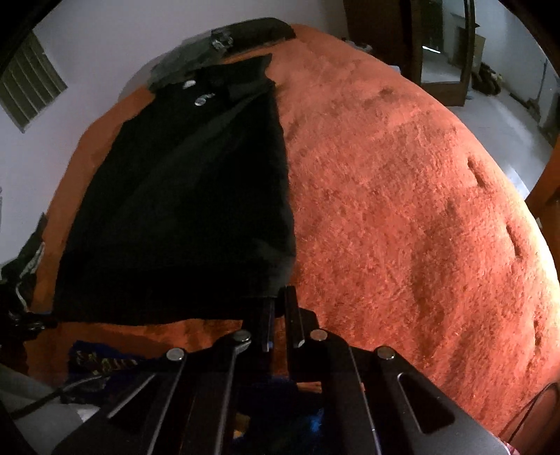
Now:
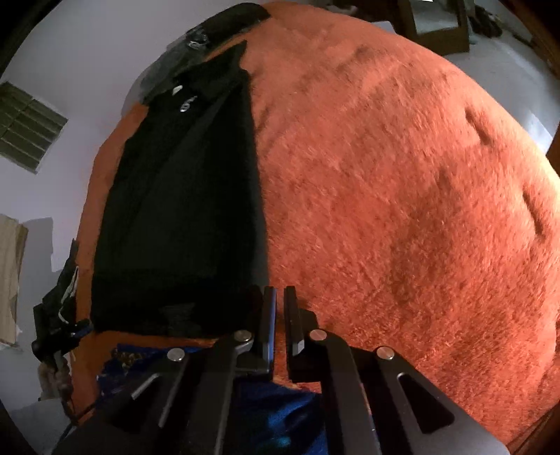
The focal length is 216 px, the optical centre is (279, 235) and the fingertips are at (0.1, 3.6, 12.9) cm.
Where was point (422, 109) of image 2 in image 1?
[436, 152]
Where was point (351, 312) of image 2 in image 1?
[380, 308]
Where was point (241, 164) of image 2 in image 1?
[271, 167]
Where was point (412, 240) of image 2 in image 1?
[427, 251]
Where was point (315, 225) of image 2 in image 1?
[349, 230]
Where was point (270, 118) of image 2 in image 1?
[300, 130]
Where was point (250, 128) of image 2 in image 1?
[279, 135]
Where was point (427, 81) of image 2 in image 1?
[441, 130]
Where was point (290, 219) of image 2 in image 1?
[324, 222]
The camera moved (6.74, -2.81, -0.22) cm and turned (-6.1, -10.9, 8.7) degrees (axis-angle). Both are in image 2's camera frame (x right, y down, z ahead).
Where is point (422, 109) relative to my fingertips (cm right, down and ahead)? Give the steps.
Same point in image 1: (436, 152)
Lens distortion: too large to triangulate
Estimated depth ≈ 15.1 cm
Right of the camera ≈ 14.2 cm
Down from the camera ≈ -12.5 cm
Offset = (right, down, depth) - fingertips = (14.2, -12.5, 15.1) - (0.1, 3.6, 12.9) = (14.1, -16.1, 2.2) cm
If I closed now, would that point be between the fingertips? no
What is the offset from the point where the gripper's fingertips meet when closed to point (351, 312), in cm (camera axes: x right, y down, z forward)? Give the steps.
Same point in image 1: (380, 308)
Lens distortion: too large to triangulate
Estimated depth ≈ 14.8 cm
Right of the camera ≈ 5.4 cm
Down from the camera ≈ 5.8 cm
Offset = (right, down, depth) - fingertips = (5.4, 5.8, 14.8) - (0.1, 3.6, 12.9) = (5.3, 2.2, 1.9) cm
If I closed now, would that point be between the fingertips? no
